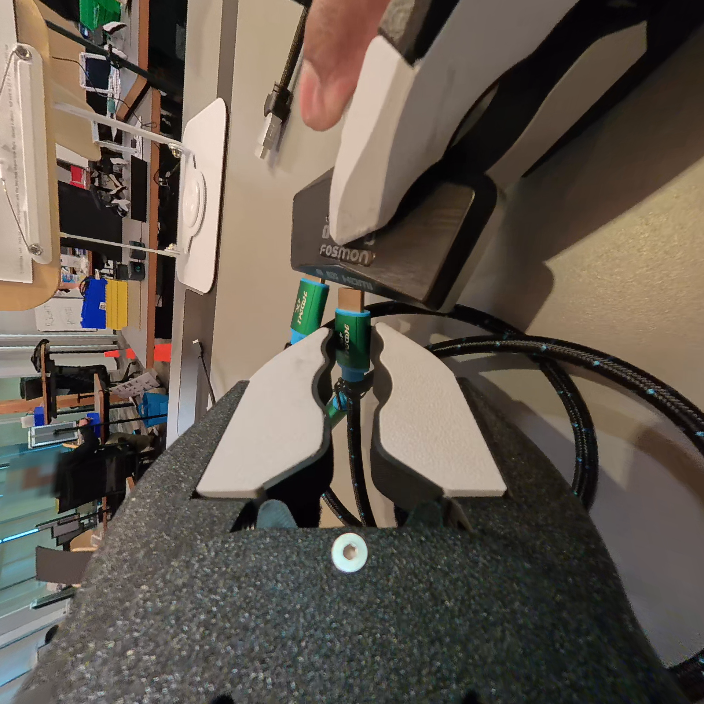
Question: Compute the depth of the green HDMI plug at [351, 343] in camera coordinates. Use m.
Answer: 0.127

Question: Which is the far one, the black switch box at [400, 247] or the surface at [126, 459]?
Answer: surface at [126, 459]

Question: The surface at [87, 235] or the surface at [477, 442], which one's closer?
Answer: surface at [477, 442]

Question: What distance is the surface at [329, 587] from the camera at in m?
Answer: 0.046

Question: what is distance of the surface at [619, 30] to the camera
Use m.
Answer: 0.074

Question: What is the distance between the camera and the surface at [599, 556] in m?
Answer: 0.053

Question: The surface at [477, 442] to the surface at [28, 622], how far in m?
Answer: 8.257

